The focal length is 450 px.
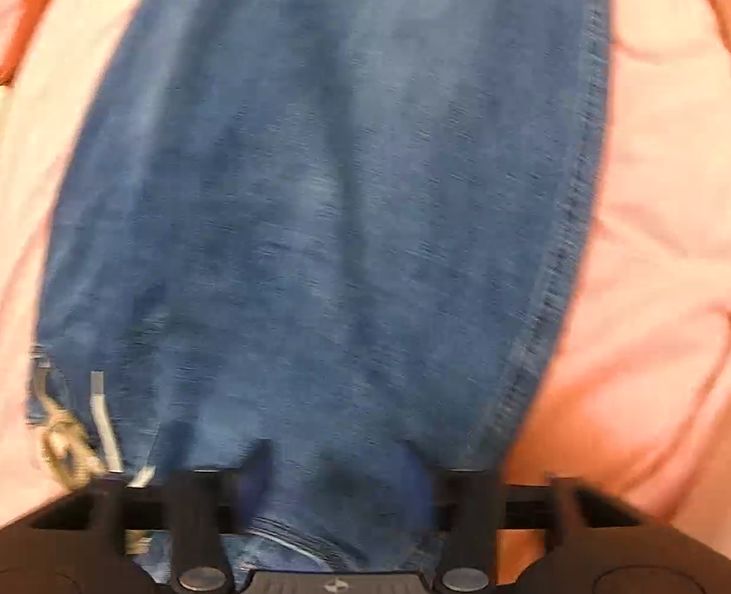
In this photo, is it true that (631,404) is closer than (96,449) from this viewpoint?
Yes

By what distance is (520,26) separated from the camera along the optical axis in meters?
0.190

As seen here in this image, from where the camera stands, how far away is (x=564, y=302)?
17.2 cm

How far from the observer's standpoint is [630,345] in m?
0.157

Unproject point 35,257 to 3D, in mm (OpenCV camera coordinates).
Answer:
(-348, -52, 380)

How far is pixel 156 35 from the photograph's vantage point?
0.317 metres

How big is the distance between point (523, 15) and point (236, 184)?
187 mm

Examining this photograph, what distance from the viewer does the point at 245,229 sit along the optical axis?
240 millimetres

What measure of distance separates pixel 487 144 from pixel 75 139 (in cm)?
39.2

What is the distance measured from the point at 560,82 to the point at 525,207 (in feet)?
0.220

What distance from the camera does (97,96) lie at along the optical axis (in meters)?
0.355

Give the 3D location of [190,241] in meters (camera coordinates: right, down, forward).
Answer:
(-0.106, -0.036, 0.256)

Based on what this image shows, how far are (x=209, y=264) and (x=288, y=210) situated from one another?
0.194 feet

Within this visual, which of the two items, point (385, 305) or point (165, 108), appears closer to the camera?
point (385, 305)

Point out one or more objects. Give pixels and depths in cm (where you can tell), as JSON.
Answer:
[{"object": "drawstring", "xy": [105, 426]}, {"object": "jeans", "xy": [333, 212], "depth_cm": 21.9}]

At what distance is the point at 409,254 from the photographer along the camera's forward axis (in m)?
0.201

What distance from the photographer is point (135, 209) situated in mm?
286

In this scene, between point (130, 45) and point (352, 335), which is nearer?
point (352, 335)
